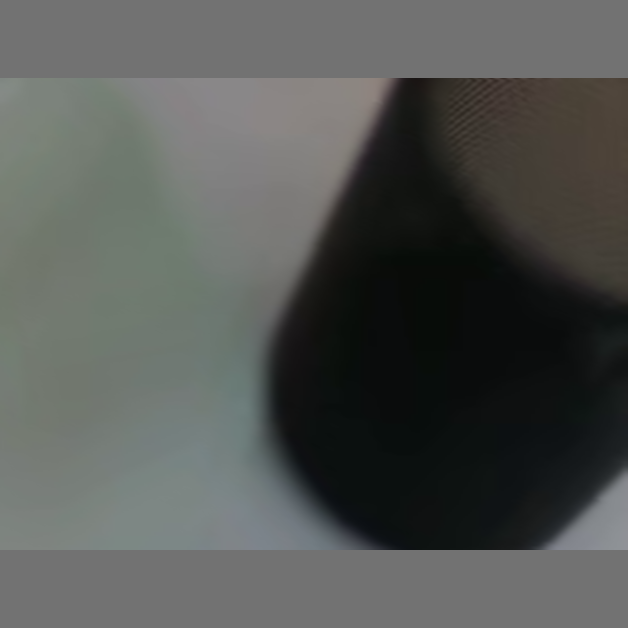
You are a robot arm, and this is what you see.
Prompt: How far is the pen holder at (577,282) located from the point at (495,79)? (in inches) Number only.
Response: 2.5

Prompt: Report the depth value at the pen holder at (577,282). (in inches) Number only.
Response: 8.4

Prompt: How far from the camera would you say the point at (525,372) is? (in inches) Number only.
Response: 9.3

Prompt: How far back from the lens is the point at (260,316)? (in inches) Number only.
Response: 12.5

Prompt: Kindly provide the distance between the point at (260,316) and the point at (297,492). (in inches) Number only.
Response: 1.7

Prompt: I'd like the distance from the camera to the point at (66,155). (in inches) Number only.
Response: 12.2

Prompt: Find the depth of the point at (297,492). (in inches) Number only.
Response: 11.8

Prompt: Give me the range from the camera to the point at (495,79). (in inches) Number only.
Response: 10.3

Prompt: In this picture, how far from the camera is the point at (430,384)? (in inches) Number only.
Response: 10.0

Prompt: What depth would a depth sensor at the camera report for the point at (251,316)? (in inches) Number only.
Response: 12.5

